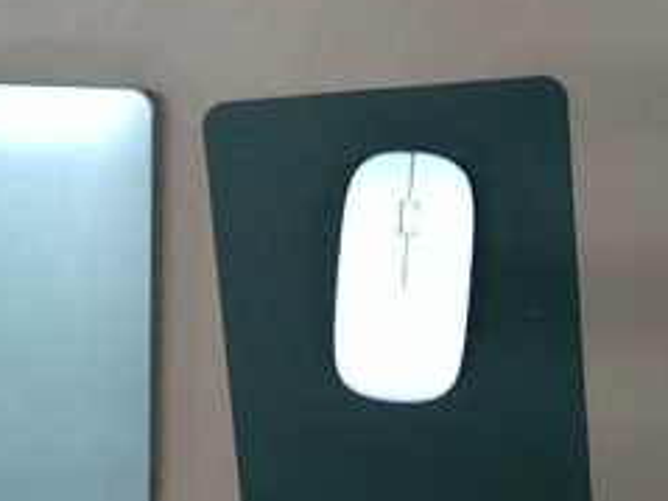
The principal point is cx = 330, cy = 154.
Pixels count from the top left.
Assuming the axes x right, y down, z forward, what is the location of the white mouse in cm relative to the camera? [3.6, 2.5, 47.9]
